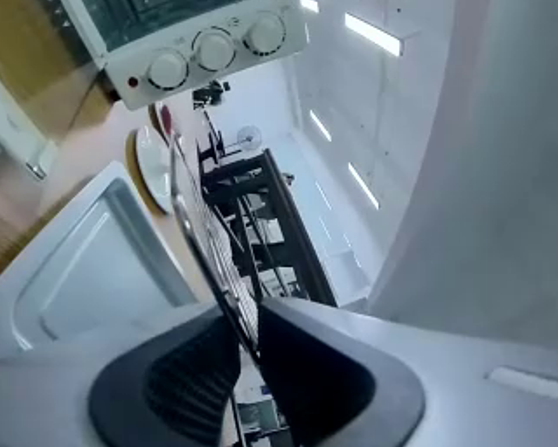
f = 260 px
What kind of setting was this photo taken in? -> It was taken indoors, in a large room with white walls and strip lights on the ceiling.
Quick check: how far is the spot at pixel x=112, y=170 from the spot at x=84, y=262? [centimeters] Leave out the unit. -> 10.0
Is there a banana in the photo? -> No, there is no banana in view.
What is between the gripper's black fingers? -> The fingers are holding a thin metal rod or wire that looks like the edge of a rack.
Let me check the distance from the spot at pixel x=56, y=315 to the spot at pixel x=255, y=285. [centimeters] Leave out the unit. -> 85.7
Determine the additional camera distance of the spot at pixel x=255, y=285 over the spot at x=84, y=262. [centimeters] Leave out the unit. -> 79.6
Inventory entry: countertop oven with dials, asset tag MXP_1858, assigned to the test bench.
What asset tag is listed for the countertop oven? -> MXP_1858
